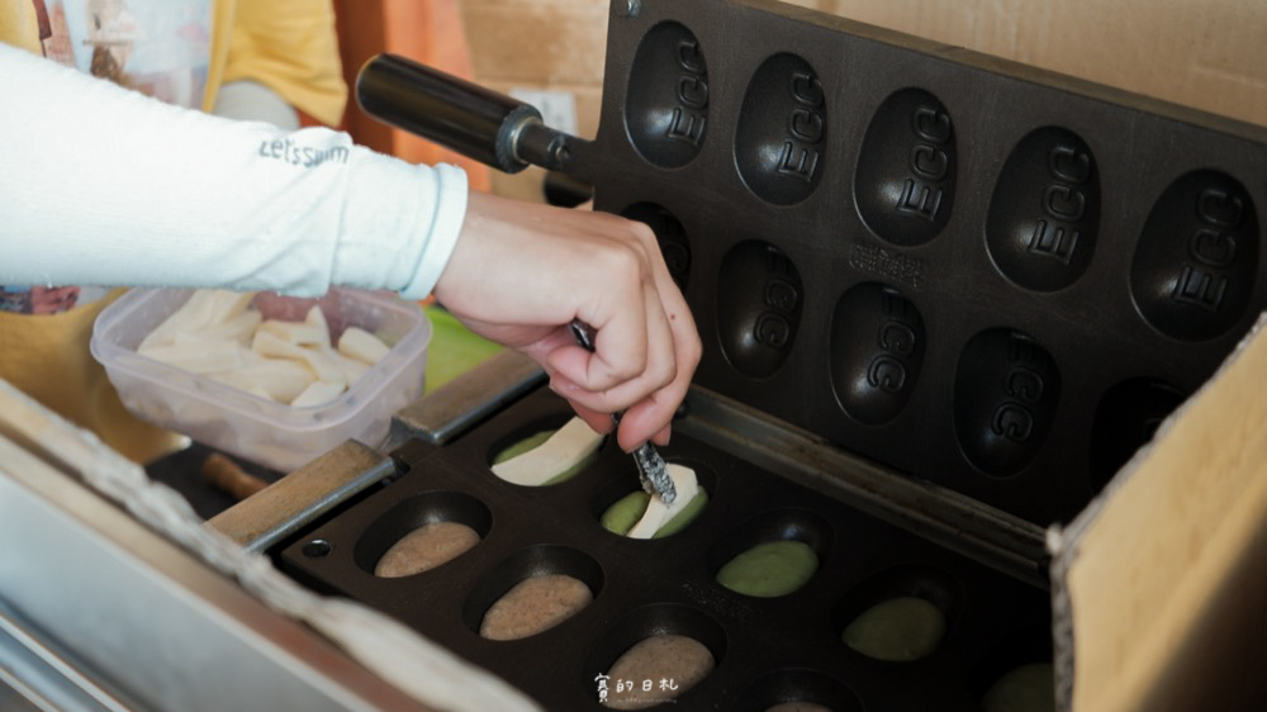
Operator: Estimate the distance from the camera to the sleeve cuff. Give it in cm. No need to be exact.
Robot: 84
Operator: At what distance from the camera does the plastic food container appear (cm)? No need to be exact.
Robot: 111
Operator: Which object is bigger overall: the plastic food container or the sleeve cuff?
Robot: plastic food container
